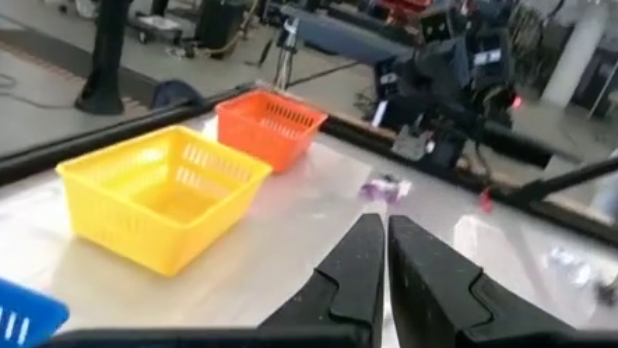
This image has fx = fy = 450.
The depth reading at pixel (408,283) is 82 mm.
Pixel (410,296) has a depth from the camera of 81 mm.
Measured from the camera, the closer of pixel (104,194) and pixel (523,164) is pixel (104,194).
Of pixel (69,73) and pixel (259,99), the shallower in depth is pixel (259,99).
